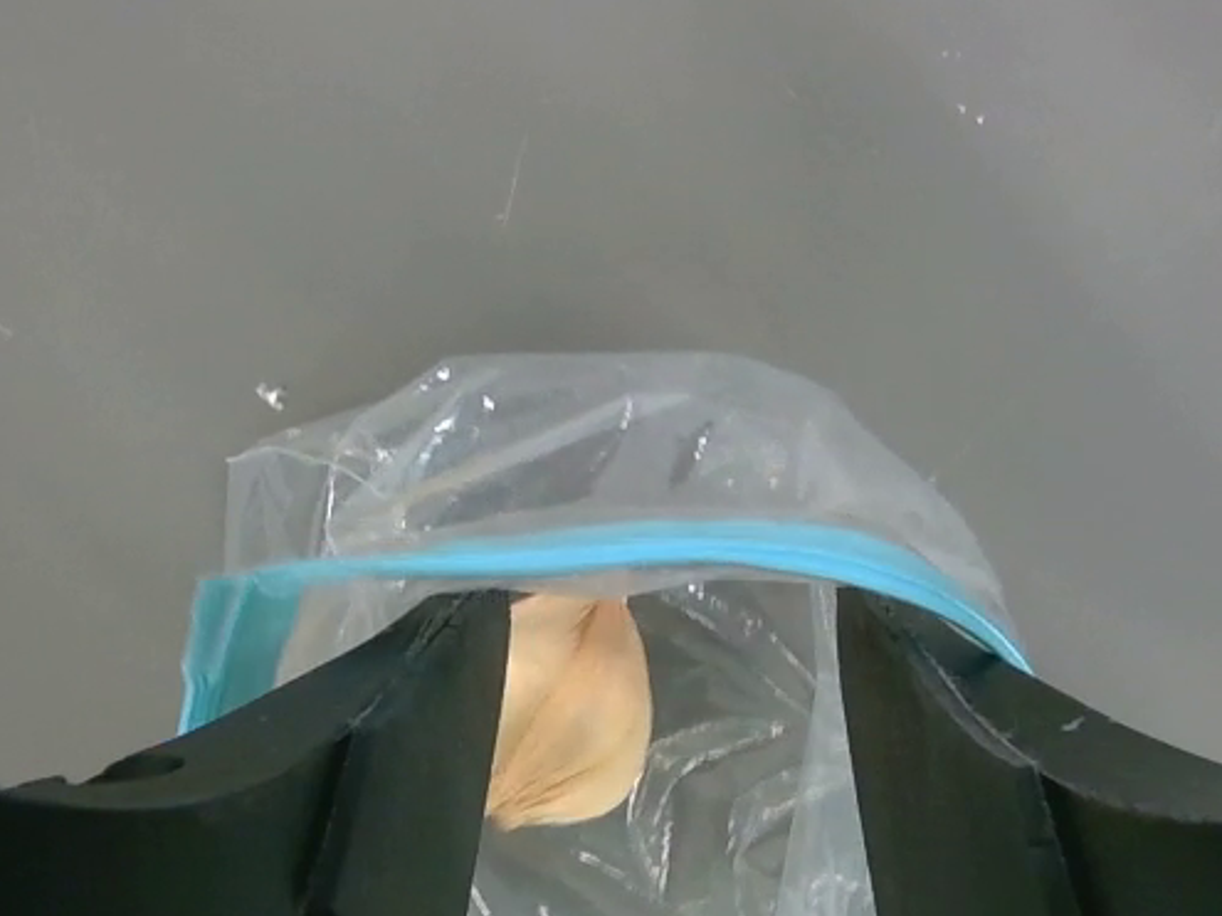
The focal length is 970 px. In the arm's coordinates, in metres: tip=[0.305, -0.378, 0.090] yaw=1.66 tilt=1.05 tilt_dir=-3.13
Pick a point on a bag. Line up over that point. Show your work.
Bag: at (707, 487)
Where the gripper would land: (632, 600)
Offset right in the image ≈ 0.016 m
Offset up in the image ≈ 0.025 m
Image right, in the arm's axes = (cos(yaw), sin(yaw)) = (cos(1.66), sin(1.66)) = (-0.089, 0.996)
Image up, in the arm's axes = (-sin(yaw), cos(yaw)) = (-0.996, -0.089)
Move = offset right × image right + offset up × image up = 0.016 × (-0.089, 0.996) + 0.025 × (-0.996, -0.089) = (-0.026, 0.014) m
Goal = tip + move = (0.305, -0.378) + (-0.026, 0.014) = (0.279, -0.364) m
Distance to move = √((-0.026)² + 0.014²) = 0.030 m
Lined up already (within 0.02 m)? 0.030 ≥ 0.02, so no
